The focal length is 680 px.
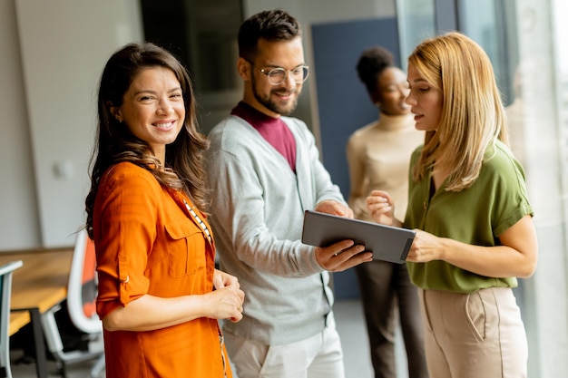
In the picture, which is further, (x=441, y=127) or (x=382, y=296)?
(x=382, y=296)

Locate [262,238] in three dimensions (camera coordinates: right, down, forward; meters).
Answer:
(-0.06, 0.13, 1.76)

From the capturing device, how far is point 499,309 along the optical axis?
1760mm

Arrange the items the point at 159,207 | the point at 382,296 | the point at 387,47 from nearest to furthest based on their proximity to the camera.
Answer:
1. the point at 159,207
2. the point at 382,296
3. the point at 387,47

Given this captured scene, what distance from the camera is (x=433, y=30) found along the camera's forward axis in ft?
11.8

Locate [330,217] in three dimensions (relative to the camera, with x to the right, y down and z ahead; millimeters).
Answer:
(107, 64, 1546)

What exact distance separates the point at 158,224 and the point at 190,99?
391mm

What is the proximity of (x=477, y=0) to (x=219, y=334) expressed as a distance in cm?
201

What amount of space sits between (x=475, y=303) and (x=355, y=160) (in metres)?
1.57

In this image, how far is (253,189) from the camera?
1.82 meters

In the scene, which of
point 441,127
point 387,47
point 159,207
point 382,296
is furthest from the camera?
point 387,47

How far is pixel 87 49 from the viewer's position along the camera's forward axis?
548 cm

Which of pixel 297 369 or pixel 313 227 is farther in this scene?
pixel 297 369

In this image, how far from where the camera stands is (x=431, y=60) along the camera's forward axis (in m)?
1.80

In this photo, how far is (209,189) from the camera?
184 cm

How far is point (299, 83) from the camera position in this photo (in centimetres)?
196

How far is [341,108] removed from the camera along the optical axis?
5.19m

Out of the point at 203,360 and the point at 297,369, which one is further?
the point at 297,369

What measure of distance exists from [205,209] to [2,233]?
461 cm

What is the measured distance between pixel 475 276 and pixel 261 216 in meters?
0.58

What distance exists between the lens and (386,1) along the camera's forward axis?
18.5 feet

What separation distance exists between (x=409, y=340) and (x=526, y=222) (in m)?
1.27

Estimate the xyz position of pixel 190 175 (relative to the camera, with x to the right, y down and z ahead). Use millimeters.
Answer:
(-231, -34, 1685)
